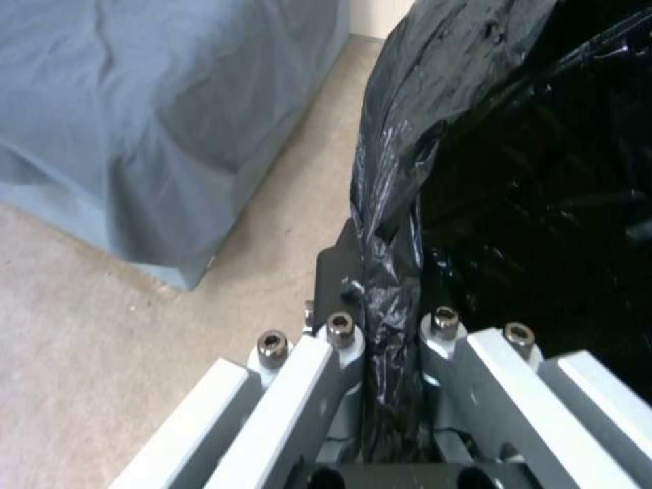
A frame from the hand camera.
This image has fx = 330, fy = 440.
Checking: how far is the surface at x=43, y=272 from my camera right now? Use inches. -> The depth is 26.3 in.
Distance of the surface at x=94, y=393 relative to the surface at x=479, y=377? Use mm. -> My estimate is 616 mm.
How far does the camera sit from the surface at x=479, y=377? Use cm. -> About 7.9 cm from the camera.
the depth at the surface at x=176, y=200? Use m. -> Somewhere near 0.431 m.
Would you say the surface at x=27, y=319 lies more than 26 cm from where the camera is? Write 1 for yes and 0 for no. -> 1
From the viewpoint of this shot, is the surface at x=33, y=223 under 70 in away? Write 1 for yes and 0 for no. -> 1
